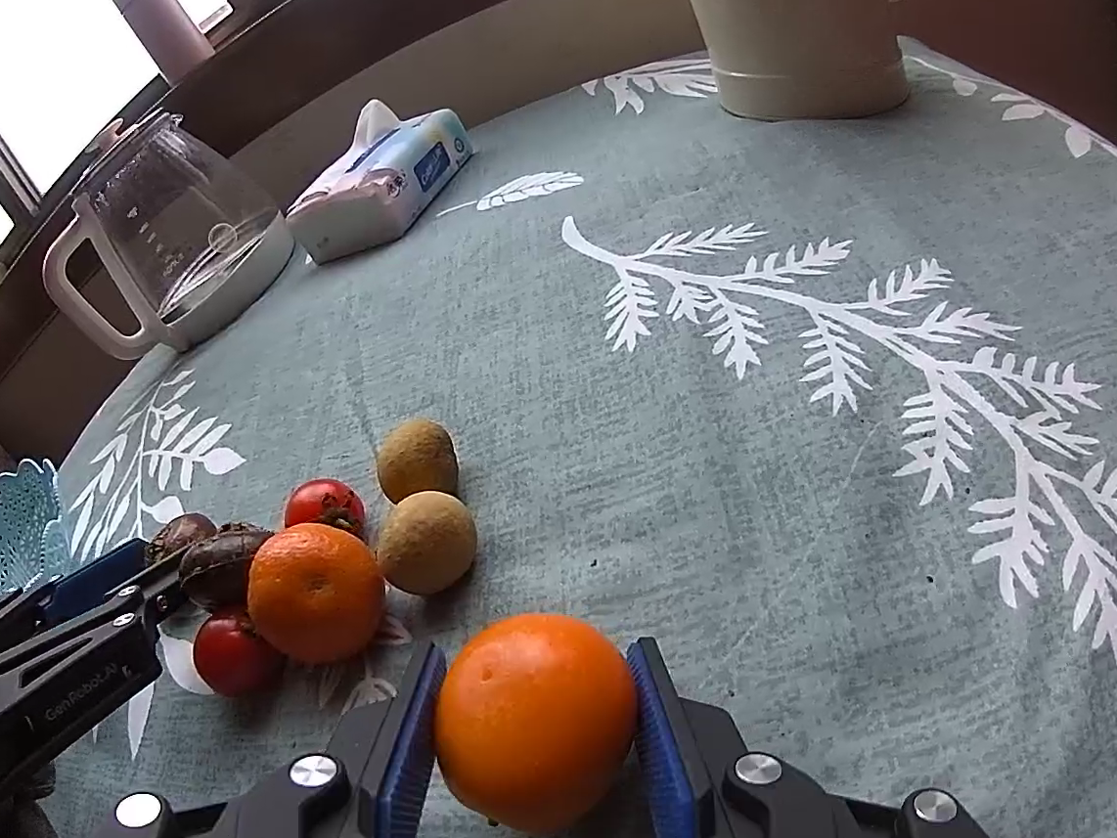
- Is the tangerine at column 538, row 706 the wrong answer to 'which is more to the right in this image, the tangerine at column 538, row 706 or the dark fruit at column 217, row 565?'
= no
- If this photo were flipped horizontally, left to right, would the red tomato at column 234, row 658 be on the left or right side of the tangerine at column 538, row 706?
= right
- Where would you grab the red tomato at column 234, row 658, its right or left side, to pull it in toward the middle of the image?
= right
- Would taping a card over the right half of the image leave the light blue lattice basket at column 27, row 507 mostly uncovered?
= yes
